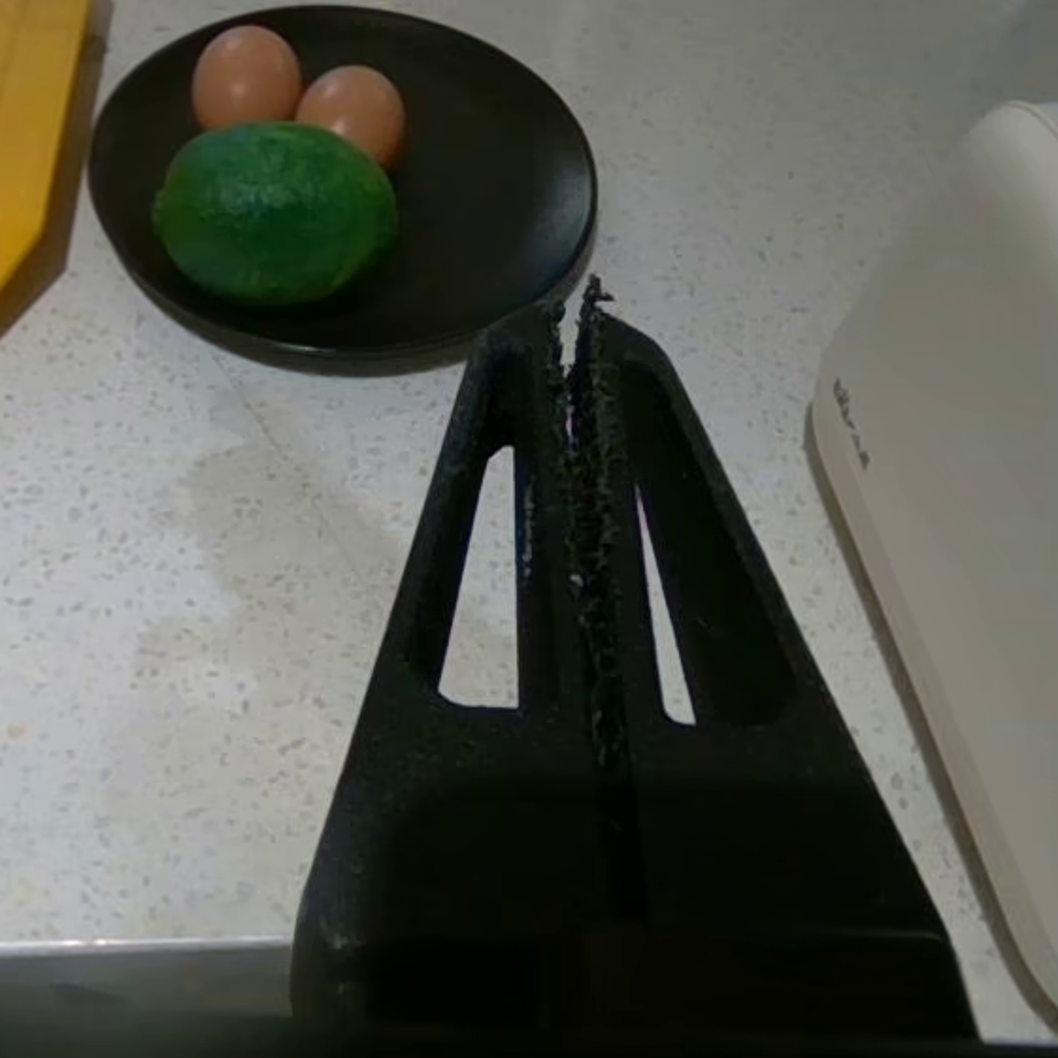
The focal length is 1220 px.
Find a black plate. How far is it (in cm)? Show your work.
Position in the image: (495, 157)
Edge pixels: (91, 182), (595, 182)
Span in pixels = 595 - 91 = 504 px
Real span ≈ 19.9 cm
Distance = focal length · real span / span in pixels = 1220 · 19.9 / 504 = 48.2 cm
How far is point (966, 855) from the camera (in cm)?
36.3
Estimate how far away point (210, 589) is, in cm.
38.8
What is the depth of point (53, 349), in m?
0.437
